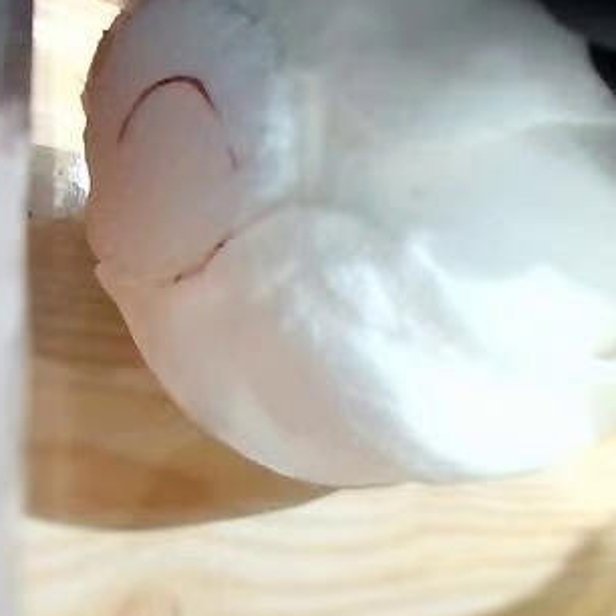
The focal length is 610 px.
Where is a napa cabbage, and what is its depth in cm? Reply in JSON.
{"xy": [367, 188], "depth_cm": 6.8}
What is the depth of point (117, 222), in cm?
8.3
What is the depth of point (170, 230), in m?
0.077
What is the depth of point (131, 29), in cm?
7.9
